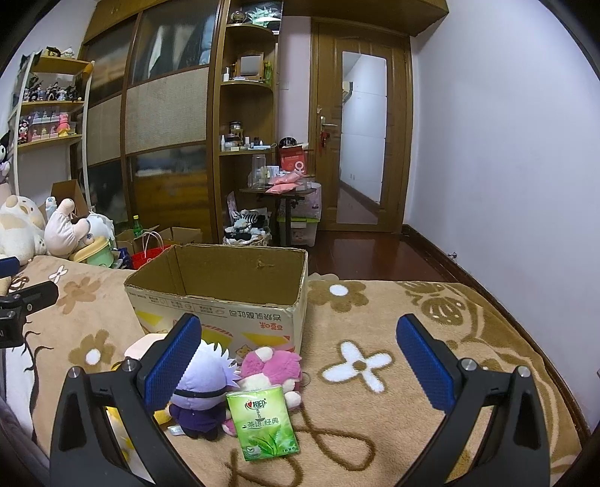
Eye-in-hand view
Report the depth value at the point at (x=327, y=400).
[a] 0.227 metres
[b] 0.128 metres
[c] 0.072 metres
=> a
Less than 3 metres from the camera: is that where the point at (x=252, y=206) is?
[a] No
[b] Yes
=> b
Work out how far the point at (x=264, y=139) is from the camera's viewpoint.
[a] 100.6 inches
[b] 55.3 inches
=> b
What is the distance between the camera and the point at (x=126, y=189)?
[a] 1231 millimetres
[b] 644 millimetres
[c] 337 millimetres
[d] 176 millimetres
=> a
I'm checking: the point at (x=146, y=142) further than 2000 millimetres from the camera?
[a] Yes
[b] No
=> b
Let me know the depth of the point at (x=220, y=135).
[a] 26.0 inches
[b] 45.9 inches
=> b
